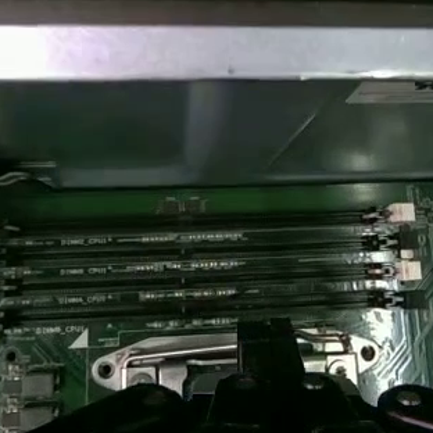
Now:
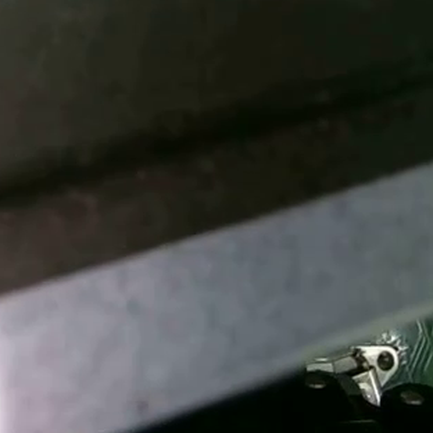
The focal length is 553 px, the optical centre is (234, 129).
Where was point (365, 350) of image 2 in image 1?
[353, 338]
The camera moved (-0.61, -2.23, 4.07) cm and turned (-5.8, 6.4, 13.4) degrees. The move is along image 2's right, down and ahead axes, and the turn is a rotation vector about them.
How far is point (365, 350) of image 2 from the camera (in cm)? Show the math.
In image 1: (353, 338)
Lens distortion: small
With the camera's turn undone = (353, 338) rotated by (5.8, -6.4, -13.4) degrees = (324, 249)
Parallax in y = 249 - 350 = -101 px
Pixels from centre = 249 - 129 = 120 px
Depth = (focal length × move down - pixels from centre × move ahead) / parallax = (553 × (-2.23) - 120 × 4.07) / (-101) = (-1233.19 - 488.4) / (-101) = -1721.59 / (-101) = 17.0 cm
